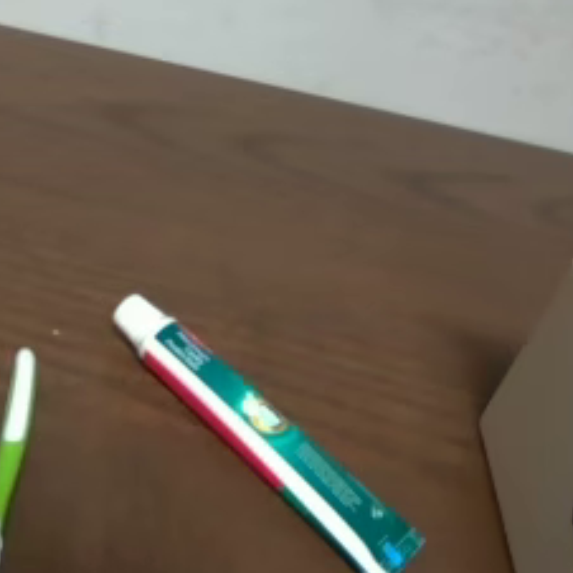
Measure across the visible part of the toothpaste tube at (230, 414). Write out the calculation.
True span ≈ 14.4 cm
Endpoints: (114, 312), (402, 564)
Span in the image = √((402 - 114)² + (564 - 312)²) = 383 px
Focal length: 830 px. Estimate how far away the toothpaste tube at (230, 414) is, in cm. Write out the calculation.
Distance from the camera = focal length × true span / span in the image = 830 × 14.4 / 383 = 31.2 cm
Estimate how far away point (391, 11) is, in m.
0.580
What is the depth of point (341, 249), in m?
0.451
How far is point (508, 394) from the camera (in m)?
0.333
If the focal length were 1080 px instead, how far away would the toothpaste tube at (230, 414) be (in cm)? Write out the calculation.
Distance from the camera = focal length × true span / span in the image = 1080 × 14.4 / 383 = 40.6 cm
